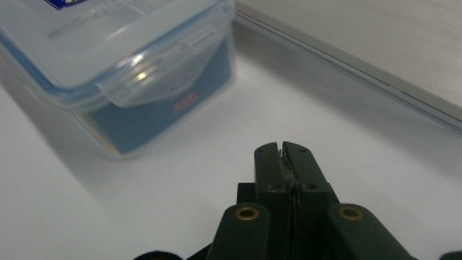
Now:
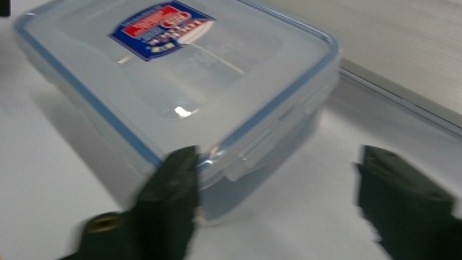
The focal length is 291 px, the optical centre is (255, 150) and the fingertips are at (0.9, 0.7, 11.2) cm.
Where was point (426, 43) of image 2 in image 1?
[415, 28]
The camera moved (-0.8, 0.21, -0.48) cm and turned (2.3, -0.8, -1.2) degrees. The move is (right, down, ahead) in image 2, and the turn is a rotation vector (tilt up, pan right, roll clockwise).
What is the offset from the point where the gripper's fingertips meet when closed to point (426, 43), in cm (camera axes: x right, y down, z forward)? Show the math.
Match in image 1: (415, 28)
Lens distortion: small
Corrected for the turn = (415, 28) rotated by (-2.3, 0.8, 1.2) degrees = (420, 44)
Parallax in x = 420 − 426 = -6 px, too small to triangulate
Depth by eye ≈ 23.7 cm
Right of the camera ≈ 14.1 cm
Down from the camera ≈ -8.8 cm
Offset = (right, down, depth) − fingertips = (14.1, -8.8, 23.7) − (0.9, 0.7, 11.2) = (13.2, -9.5, 12.5) cm
Between the fingers? no
